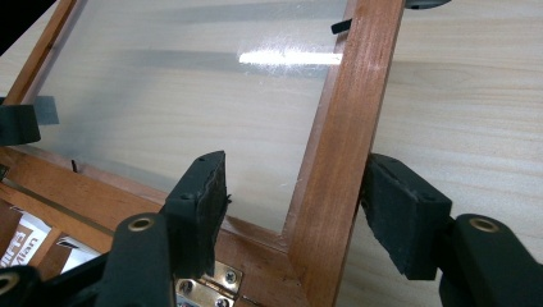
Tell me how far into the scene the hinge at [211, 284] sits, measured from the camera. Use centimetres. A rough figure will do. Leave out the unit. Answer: 8
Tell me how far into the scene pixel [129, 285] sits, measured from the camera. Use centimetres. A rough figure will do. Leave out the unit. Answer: 5
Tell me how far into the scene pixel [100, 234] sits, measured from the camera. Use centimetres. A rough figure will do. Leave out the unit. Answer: 10
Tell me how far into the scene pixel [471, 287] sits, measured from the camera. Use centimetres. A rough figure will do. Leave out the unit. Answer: 5
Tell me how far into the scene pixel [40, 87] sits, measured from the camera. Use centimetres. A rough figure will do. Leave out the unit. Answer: 22
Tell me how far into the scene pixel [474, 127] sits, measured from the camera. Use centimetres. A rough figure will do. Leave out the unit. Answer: 15
